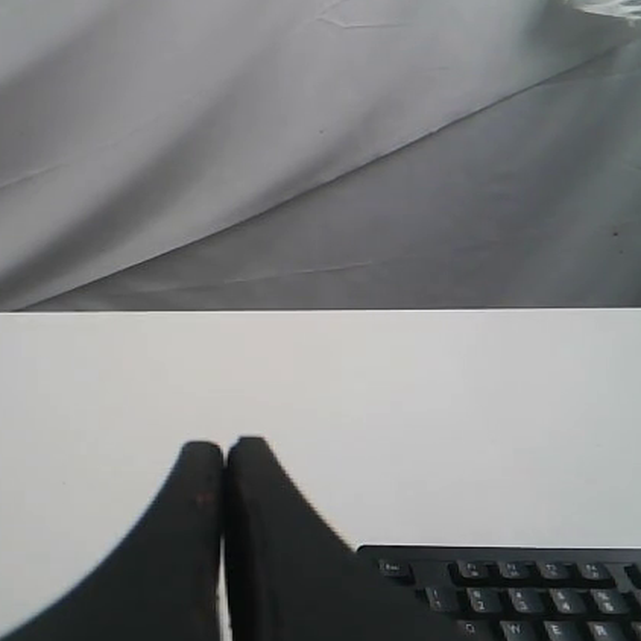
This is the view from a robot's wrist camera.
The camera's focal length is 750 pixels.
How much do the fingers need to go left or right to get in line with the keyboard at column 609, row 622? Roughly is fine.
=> Right by 16 cm
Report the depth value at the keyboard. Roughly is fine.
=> Roughly 32 cm
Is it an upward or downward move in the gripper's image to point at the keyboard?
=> Down
